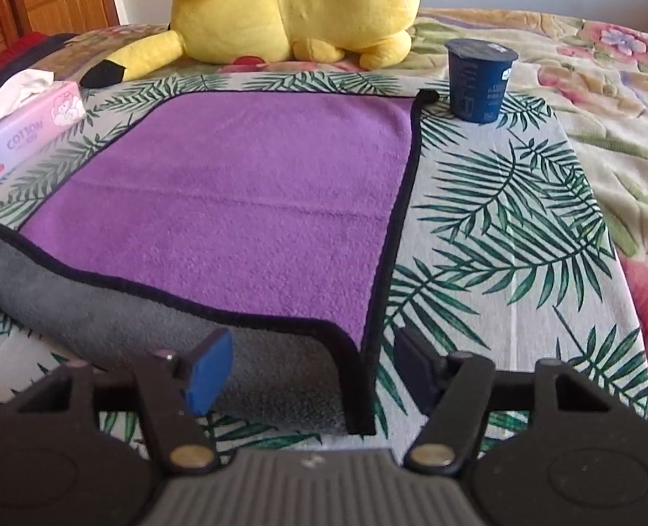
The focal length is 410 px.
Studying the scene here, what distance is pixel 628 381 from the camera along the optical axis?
0.158 metres

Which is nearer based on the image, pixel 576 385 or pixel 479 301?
pixel 576 385

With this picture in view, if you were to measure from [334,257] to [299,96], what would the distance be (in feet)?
0.754

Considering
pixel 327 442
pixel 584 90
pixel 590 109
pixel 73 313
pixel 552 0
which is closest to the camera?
pixel 327 442

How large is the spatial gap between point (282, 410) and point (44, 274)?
180 millimetres

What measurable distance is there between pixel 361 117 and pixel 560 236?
0.198m

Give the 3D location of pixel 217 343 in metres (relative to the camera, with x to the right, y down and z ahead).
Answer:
(-0.030, 0.023, 0.113)

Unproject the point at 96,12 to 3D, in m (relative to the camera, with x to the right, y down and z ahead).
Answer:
(-1.023, -1.111, 1.374)

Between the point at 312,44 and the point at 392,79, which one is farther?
the point at 312,44

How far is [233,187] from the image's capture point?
28.0 cm

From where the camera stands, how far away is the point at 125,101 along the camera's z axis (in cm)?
43.8

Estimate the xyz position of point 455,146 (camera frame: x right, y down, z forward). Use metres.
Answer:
(0.107, -0.094, 0.312)

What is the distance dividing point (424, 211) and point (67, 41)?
3.168 ft

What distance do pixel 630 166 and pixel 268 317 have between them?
0.377 meters

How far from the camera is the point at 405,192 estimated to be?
0.869 ft

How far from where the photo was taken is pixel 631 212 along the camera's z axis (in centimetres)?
26.8

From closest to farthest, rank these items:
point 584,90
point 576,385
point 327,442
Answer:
1. point 576,385
2. point 327,442
3. point 584,90

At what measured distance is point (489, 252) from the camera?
0.228 m

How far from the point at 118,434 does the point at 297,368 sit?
0.275ft

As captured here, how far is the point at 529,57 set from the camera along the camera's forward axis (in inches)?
20.60

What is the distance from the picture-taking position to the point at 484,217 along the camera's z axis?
24.9cm

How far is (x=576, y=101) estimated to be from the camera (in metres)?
0.416

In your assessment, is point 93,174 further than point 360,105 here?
No
